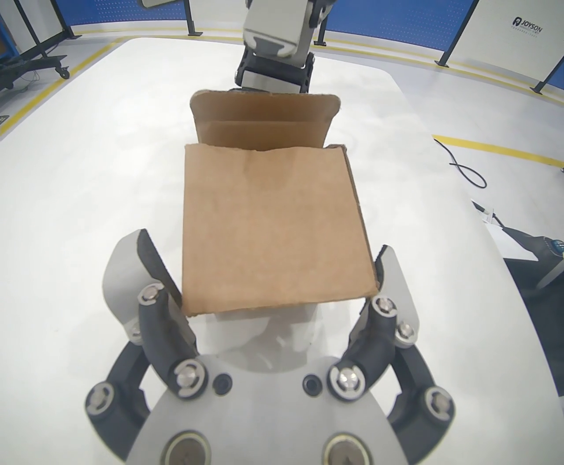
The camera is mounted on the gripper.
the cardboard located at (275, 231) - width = 89 millimeters.
